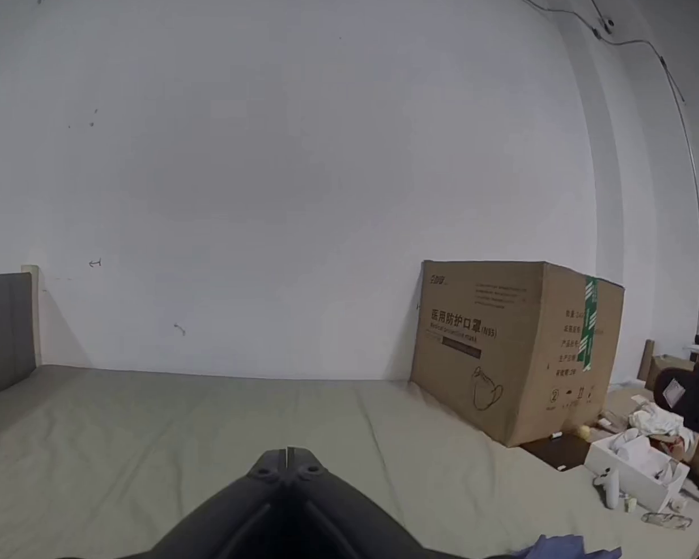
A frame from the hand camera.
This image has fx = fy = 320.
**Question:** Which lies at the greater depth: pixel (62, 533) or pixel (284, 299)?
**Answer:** Pixel (284, 299) is the farther one.

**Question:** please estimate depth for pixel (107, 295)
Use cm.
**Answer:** The depth is 91.1 centimetres.

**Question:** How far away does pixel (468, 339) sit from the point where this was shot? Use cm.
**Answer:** Its depth is about 100.7 centimetres.

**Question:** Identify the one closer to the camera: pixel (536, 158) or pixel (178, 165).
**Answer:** Pixel (178, 165) is the nearer one.

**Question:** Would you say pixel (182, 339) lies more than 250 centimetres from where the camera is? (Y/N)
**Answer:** N

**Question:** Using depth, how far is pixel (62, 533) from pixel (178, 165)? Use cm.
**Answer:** About 111.2 centimetres.

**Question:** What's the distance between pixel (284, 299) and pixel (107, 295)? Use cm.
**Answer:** I'd say 64.9 centimetres.

